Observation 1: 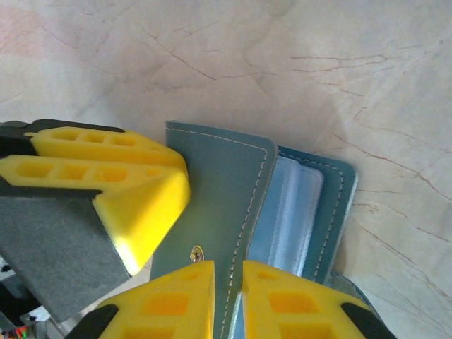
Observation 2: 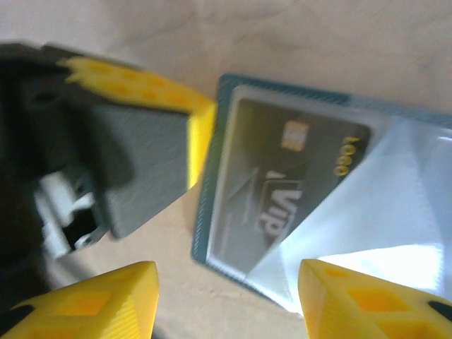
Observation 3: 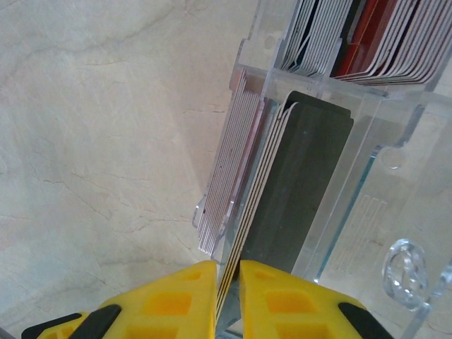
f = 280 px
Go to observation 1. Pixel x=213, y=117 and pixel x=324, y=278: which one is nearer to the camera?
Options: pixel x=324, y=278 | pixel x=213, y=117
pixel x=324, y=278
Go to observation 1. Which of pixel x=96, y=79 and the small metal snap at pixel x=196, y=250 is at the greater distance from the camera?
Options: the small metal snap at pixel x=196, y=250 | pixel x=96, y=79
pixel x=96, y=79
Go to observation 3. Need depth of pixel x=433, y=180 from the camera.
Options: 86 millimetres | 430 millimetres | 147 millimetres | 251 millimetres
147 millimetres
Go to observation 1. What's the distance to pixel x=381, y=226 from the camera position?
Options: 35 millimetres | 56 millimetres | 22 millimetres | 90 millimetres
90 millimetres
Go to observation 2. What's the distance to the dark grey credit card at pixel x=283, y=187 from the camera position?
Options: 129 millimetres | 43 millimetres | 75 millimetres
129 millimetres
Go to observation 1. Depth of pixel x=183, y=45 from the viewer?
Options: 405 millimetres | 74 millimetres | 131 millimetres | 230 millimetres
131 millimetres
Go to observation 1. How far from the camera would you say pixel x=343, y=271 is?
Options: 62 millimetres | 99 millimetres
99 millimetres
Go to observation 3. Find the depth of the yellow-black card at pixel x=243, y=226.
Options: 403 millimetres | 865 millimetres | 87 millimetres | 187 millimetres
87 millimetres
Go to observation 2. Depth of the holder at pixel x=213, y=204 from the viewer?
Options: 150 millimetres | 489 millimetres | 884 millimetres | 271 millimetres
150 millimetres
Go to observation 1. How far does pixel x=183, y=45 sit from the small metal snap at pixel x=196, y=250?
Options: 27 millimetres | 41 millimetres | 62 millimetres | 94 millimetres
94 millimetres
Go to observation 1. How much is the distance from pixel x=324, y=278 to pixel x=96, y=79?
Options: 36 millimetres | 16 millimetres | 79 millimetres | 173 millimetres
173 millimetres
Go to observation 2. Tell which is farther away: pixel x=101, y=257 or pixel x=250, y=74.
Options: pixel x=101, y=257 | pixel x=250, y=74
pixel x=101, y=257
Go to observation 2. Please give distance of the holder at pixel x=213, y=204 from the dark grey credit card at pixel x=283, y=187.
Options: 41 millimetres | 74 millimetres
41 millimetres
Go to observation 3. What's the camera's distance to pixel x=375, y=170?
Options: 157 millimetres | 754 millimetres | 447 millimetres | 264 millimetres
157 millimetres
